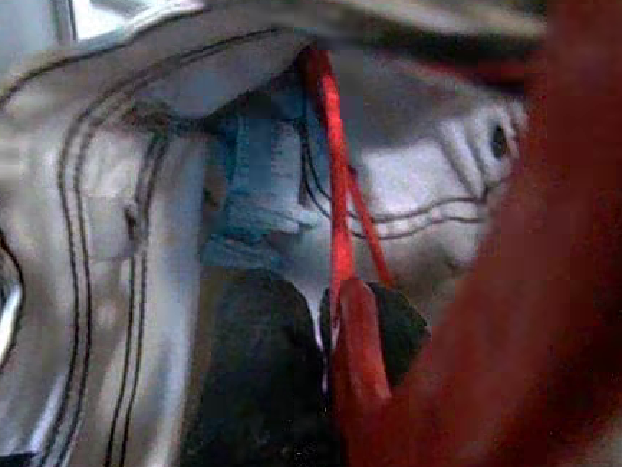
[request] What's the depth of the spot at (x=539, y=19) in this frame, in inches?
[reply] 4in.
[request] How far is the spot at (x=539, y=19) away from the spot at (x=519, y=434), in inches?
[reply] 3in.
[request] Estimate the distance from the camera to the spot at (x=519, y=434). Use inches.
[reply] 3in.
